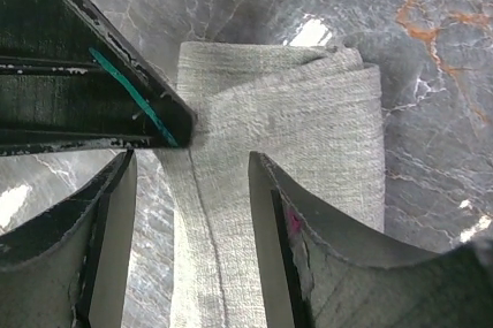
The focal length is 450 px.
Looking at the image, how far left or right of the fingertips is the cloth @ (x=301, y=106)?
0.042 m to the right
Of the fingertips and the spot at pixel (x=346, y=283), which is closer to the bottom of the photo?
the spot at pixel (x=346, y=283)
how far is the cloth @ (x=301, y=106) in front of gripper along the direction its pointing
0.030 m
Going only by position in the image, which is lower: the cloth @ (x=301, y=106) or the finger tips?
the finger tips
